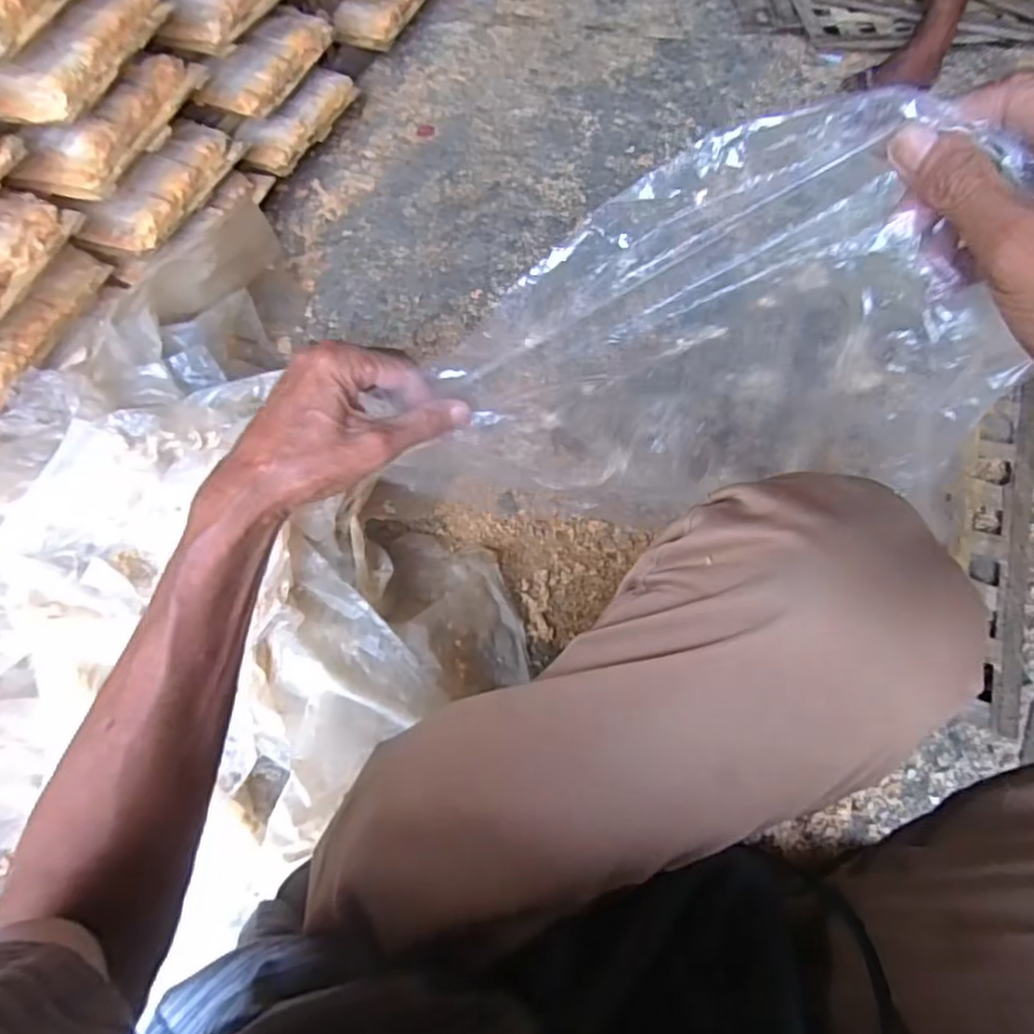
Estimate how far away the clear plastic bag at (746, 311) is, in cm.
37.2
